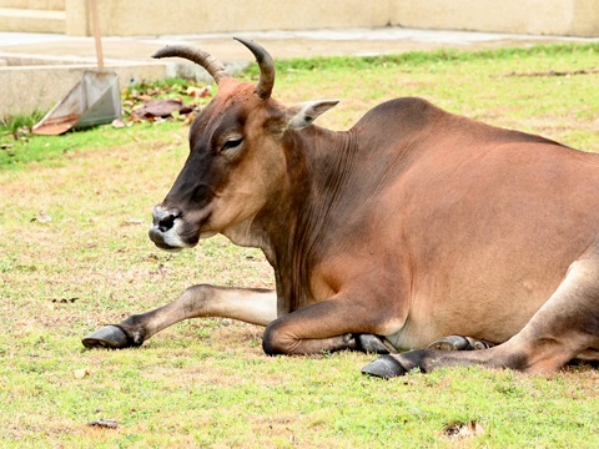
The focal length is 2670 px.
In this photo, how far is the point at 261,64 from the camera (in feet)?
40.1

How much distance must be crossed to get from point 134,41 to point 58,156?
33.7 feet

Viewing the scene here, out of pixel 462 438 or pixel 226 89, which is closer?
pixel 462 438

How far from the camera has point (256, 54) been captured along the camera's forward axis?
39.9 feet

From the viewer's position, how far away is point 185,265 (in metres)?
15.9

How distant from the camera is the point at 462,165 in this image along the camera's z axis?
40.4ft

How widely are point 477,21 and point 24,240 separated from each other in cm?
1896

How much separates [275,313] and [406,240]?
1.23 m

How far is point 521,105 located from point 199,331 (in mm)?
12005

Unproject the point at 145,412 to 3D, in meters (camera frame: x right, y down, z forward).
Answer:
(-0.57, 0.70, 9.88)

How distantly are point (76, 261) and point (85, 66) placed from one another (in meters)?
11.1

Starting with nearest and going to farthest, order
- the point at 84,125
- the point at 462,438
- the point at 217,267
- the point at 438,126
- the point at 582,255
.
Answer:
the point at 462,438 → the point at 582,255 → the point at 438,126 → the point at 217,267 → the point at 84,125

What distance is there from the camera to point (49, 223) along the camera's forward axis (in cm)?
1844

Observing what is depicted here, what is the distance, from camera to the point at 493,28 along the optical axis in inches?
1397

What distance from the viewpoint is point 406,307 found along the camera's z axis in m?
11.8

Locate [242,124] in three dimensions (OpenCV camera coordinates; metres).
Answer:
(-0.26, -0.46, 12.33)

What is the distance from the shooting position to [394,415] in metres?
9.39

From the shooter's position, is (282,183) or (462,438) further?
(282,183)

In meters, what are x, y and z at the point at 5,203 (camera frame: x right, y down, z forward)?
(-2.20, -0.15, 19.92)

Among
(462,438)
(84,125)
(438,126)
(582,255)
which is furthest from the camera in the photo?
(84,125)

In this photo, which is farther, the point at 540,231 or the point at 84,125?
the point at 84,125

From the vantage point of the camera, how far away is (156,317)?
12.7 metres

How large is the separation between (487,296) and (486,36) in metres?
23.3
